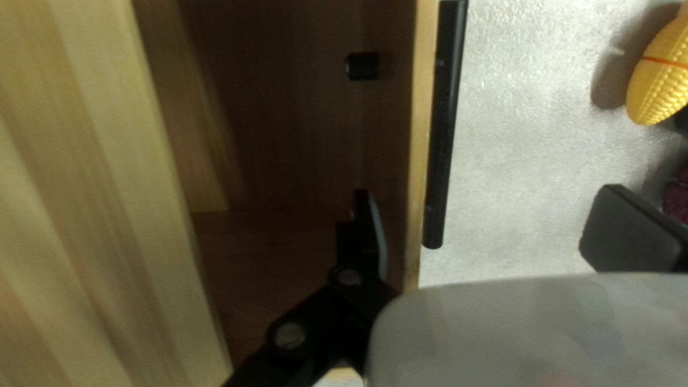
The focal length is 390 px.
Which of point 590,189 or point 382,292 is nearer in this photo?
point 382,292

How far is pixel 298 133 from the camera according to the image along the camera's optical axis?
254mm

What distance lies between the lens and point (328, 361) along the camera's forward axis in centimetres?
10.4

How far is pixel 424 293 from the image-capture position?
8.1cm

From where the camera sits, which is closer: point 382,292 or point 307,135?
point 382,292

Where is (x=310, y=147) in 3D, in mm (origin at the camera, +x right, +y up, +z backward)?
(-21, 33, -259)

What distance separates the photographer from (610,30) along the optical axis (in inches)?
9.89

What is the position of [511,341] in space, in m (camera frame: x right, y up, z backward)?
(0.031, -0.026, -0.070)

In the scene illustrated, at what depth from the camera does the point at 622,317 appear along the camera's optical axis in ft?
0.240

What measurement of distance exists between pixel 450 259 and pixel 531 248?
0.070 meters

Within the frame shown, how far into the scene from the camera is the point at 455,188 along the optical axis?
30.4 centimetres

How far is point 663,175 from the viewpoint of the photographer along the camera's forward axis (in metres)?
0.306

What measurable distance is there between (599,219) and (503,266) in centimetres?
21.3

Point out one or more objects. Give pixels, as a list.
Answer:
- handle (446, 122)

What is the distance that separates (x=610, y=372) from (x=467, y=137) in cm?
23.5

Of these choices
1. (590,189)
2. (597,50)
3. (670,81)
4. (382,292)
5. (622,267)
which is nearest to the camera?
(382,292)

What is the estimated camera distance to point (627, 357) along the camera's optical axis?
0.066m

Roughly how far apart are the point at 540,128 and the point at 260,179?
0.205 meters
